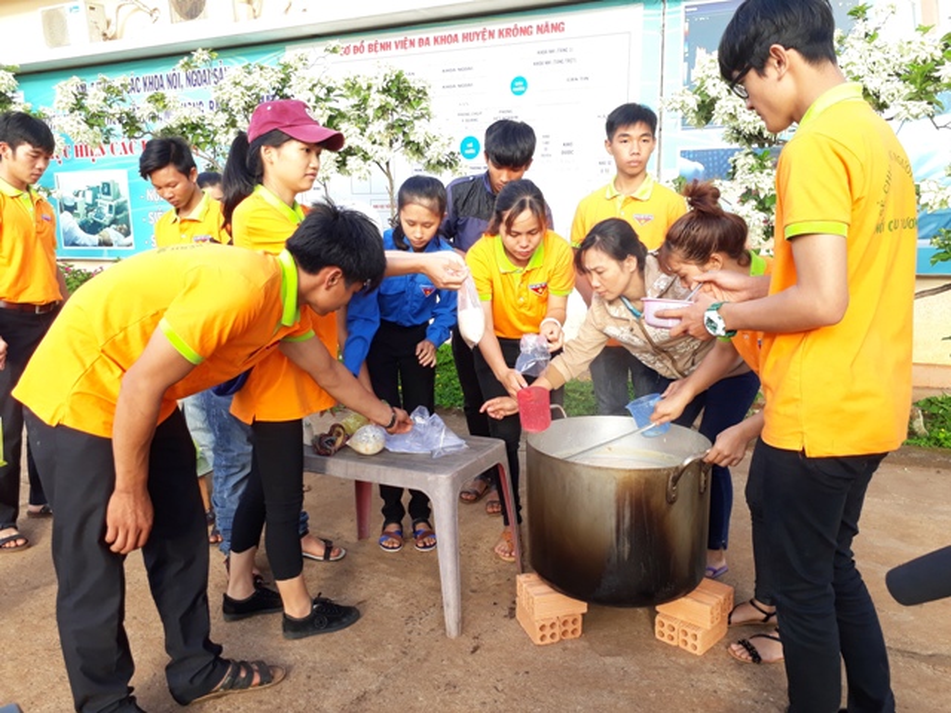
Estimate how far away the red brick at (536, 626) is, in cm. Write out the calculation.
Opposite edges: (515, 615), (562, 630)
True size ≈ 18.2 cm
Size in pixels = √((562 − 515)² + (630 − 615)²) = 49 px
Focal length ≈ 730 px
Distance from the camera = focal length × true size / size in pixels = 730 × 18.2 / 49 = 271.1 cm
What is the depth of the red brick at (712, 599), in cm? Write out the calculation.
Opposite edges: (700, 582), (730, 611)
True size ≈ 15.6 cm
Size in pixels = √((730 − 700)² + (611 − 582)²) = 42 px
Distance from the camera = focal length × true size / size in pixels = 730 × 15.6 / 42 = 271.1 cm
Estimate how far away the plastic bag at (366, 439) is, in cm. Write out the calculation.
Opposite edges: (346, 441), (385, 441)
True size ≈ 15.7 cm
Size in pixels = 385 − 346 = 39 px
Distance from the camera = focal length × true size / size in pixels = 730 × 15.7 / 39 = 293.9 cm
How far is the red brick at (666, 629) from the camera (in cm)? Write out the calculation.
Opposite edges: (668, 616), (668, 644)
True size ≈ 10.7 cm
Size in pixels = 644 − 616 = 28 px
Distance from the camera = focal length × true size / size in pixels = 730 × 10.7 / 28 = 279.0 cm
